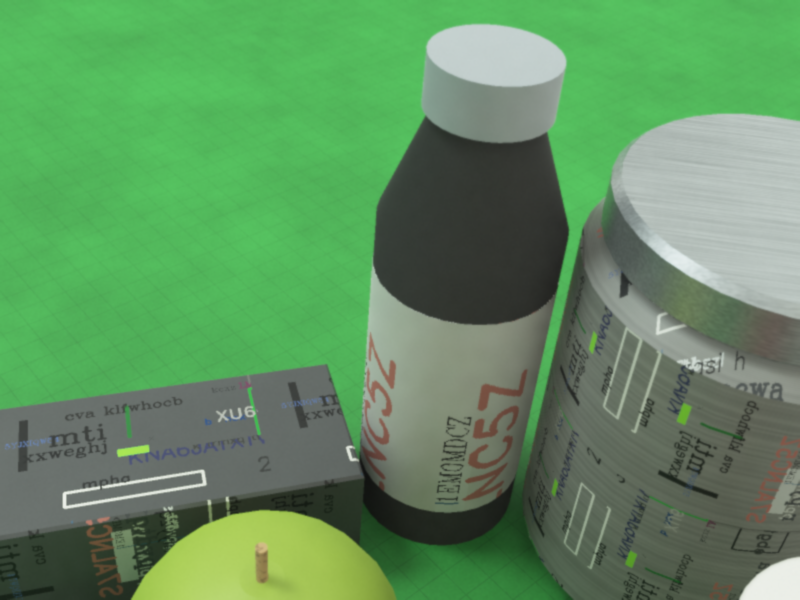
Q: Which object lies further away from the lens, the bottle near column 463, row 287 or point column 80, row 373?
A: point column 80, row 373
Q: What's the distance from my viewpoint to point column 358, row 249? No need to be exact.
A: approx. 15 inches
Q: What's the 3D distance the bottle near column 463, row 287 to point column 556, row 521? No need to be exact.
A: approx. 3 inches
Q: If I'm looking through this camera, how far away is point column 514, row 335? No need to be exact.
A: approx. 9 inches
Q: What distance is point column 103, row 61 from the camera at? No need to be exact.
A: approx. 19 inches
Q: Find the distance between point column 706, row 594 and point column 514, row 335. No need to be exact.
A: approx. 3 inches
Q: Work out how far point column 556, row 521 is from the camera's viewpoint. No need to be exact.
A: approx. 10 inches
